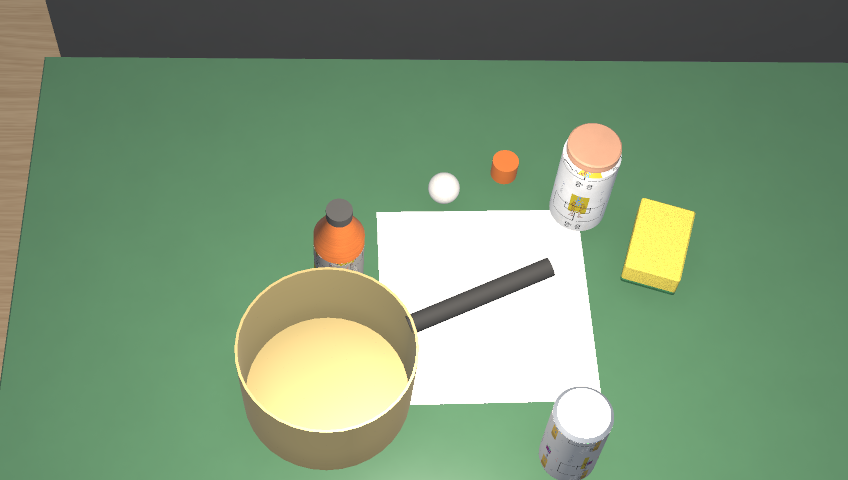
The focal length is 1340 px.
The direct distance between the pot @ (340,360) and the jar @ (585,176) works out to 0.36m.
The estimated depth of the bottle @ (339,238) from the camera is 1.49m.
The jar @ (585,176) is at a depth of 1.57m.
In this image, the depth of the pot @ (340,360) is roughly 1.57m.
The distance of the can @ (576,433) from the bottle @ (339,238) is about 0.34m.
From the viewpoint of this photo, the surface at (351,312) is 1.58m away.
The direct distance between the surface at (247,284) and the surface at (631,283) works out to 0.47m.
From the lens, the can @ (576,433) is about 1.41m away.
